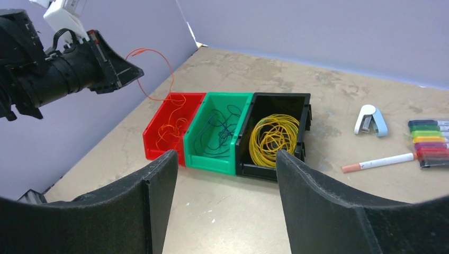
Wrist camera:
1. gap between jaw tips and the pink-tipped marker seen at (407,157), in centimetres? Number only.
39.6
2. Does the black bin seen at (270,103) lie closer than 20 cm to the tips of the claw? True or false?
false
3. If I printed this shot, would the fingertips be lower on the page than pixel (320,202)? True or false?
false
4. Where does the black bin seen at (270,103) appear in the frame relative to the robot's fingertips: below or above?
above
